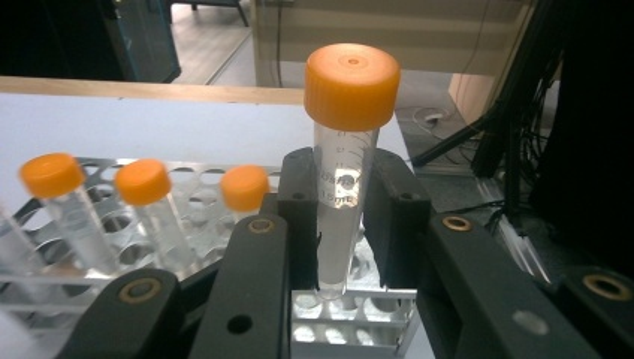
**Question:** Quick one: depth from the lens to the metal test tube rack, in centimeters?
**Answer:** around 18.2 cm

